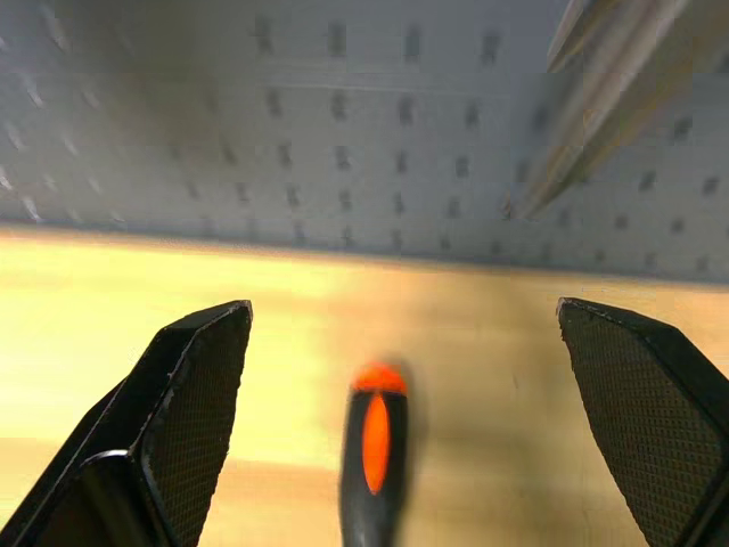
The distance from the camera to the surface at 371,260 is 25 centimeters.
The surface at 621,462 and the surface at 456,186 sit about 15 centimeters from each other.
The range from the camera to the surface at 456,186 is 21 centimeters.
